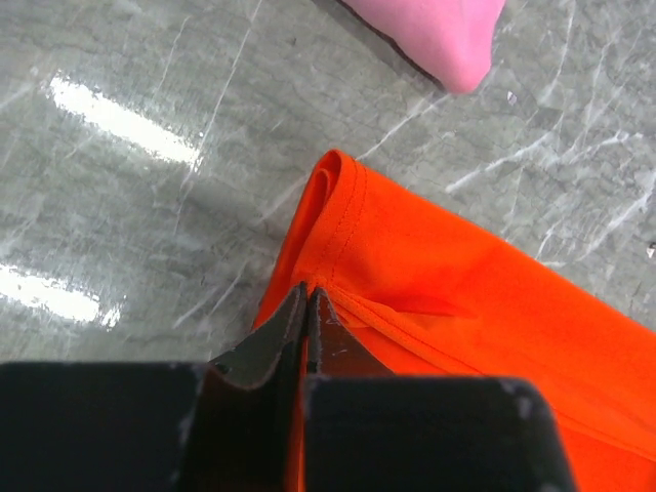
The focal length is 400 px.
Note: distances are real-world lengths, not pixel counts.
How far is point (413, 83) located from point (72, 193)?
158 millimetres

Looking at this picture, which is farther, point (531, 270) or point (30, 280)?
point (531, 270)

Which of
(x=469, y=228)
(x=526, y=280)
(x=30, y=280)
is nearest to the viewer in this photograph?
(x=30, y=280)

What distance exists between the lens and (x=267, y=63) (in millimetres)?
168

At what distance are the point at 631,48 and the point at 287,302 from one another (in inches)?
11.24

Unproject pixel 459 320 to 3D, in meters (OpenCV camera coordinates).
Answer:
(0.072, 0.039, 0.217)

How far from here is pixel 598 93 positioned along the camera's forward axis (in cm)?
24.9

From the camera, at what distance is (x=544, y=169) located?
0.787 feet

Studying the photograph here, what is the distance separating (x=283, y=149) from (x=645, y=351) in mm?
277

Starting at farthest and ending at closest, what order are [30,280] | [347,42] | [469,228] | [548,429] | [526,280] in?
[526,280] > [469,228] > [347,42] > [30,280] > [548,429]

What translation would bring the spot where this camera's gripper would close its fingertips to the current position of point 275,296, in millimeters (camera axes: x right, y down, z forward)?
(-17, 4, 30)

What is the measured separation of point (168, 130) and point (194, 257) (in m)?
0.052

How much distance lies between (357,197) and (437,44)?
0.233ft

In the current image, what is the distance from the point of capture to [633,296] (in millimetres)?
293

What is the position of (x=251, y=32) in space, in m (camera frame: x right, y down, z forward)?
(-0.031, -0.089, 0.164)

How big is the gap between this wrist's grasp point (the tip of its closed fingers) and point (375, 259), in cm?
4.4

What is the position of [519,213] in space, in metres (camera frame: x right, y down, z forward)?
(0.114, -0.021, 0.236)

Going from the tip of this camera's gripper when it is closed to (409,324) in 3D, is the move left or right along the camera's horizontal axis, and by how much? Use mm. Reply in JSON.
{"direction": "right", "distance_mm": 47}

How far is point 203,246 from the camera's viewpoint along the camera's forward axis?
0.553 ft

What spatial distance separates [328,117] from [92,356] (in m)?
0.141

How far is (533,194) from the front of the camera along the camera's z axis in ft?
0.783

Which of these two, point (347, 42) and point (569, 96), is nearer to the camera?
point (347, 42)

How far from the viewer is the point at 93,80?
14.5 centimetres

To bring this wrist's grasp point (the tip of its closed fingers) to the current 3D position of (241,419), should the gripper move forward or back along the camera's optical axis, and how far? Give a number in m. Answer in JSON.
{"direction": "back", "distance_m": 0.101}

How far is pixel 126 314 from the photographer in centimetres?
16.0

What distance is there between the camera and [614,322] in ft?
0.838

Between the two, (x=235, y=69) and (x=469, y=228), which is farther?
(x=469, y=228)
